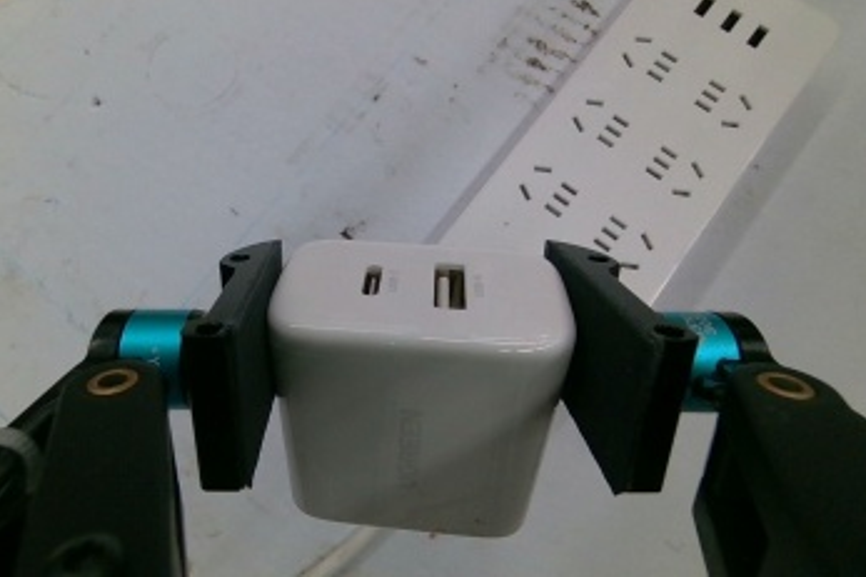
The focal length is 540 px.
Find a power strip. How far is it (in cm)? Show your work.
Pixel: (615, 178)
Edge pixels: (567, 80), (725, 198)
Apparent span = √((725 - 567)² + (198 - 80)²) = 197 px
Actual span ≈ 8.7 cm
Depth = focal length × actual span / apparent span = 540 × 8.7 / 197 = 23.8 cm
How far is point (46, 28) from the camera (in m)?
0.302
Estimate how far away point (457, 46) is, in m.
0.289
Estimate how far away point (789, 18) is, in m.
0.254
